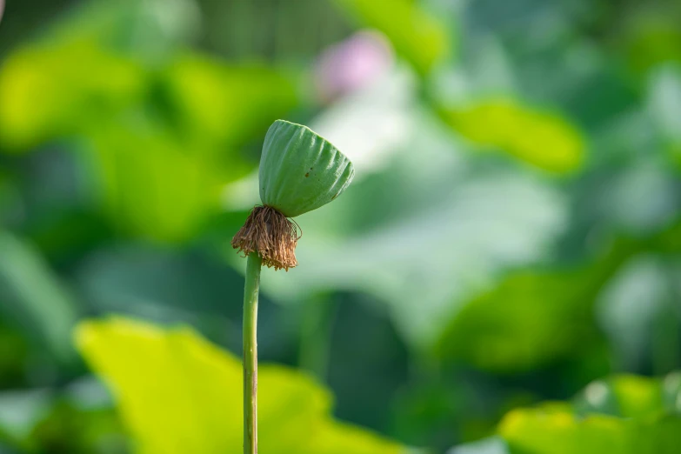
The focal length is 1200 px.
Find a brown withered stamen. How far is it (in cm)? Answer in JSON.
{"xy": [269, 237], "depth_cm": 84.0}
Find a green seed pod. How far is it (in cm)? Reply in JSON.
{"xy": [290, 190], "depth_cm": 83.7}
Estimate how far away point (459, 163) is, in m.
1.82
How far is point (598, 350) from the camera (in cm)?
165.8
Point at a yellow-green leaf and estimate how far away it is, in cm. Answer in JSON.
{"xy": [521, 133], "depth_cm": 171.1}
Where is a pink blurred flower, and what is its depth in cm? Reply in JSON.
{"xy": [352, 64], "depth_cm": 214.0}
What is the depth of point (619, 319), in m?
1.64
